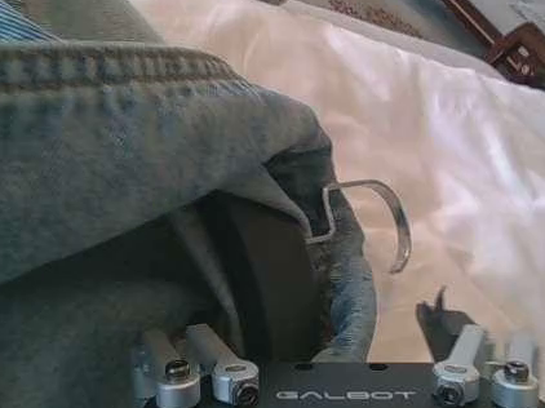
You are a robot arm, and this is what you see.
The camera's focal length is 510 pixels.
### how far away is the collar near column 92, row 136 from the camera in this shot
120 mm

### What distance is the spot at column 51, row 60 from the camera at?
116 mm

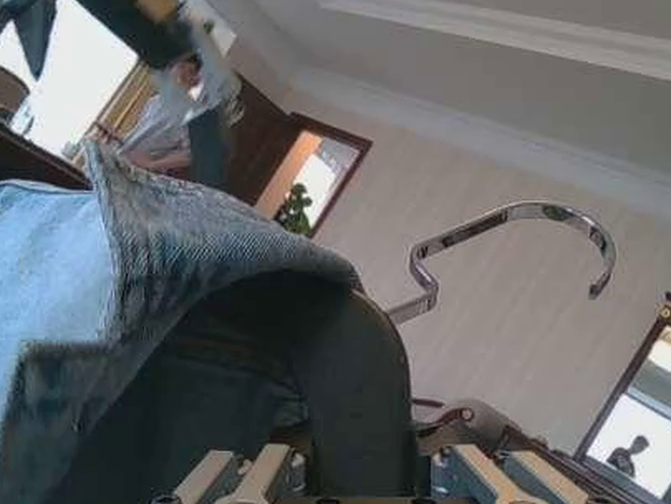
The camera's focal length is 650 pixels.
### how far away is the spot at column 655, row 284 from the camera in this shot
3422 mm

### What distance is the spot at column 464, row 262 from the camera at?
4072 mm

